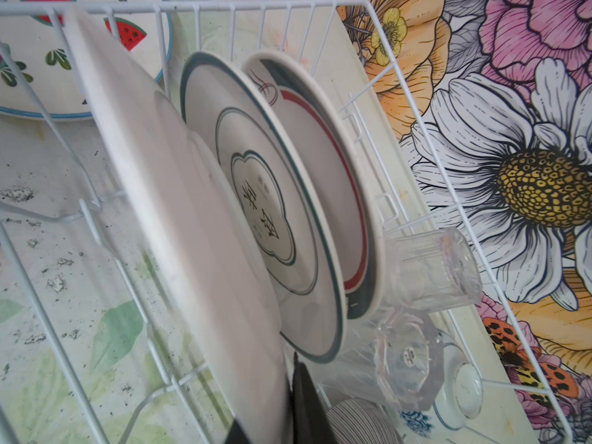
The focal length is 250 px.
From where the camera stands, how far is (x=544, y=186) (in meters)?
0.336

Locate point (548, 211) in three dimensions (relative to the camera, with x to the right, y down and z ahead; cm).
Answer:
(31.8, -1.2, 34.1)

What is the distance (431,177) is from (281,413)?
17.57 inches

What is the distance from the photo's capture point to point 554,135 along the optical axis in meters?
0.315

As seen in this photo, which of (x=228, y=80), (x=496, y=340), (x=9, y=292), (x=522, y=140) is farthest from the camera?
(x=496, y=340)

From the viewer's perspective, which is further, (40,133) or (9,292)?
(40,133)

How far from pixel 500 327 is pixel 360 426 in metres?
0.363

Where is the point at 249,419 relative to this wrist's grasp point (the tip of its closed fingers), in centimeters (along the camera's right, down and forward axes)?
(-0.2, -1.4, -3.8)

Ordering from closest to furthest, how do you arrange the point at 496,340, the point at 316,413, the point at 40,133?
1. the point at 316,413
2. the point at 40,133
3. the point at 496,340

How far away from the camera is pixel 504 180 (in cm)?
36.3

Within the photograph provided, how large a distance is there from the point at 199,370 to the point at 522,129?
0.443 metres

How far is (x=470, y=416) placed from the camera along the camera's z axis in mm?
244

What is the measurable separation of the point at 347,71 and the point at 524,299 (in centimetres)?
41.9

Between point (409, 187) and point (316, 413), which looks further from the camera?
point (409, 187)

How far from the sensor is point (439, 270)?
0.223 meters

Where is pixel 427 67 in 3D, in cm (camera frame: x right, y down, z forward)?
(18.6, -20.7, 38.4)

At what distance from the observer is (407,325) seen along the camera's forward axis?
0.604ft

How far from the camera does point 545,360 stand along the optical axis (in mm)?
403

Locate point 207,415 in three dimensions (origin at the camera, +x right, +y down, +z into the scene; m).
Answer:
(-0.076, 0.156, 0.201)

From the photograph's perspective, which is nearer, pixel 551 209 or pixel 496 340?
pixel 551 209

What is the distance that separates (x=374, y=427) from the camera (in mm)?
214

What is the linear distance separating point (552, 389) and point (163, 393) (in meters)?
0.569

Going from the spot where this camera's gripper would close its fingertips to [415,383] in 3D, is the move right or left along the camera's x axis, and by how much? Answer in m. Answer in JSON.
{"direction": "right", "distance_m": 0.091}

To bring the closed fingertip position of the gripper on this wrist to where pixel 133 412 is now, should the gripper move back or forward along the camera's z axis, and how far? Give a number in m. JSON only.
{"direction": "forward", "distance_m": 0.086}

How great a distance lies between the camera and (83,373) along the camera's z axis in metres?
0.168

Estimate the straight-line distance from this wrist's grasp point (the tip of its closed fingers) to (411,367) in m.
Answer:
0.132

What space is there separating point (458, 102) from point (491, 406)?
0.429 m
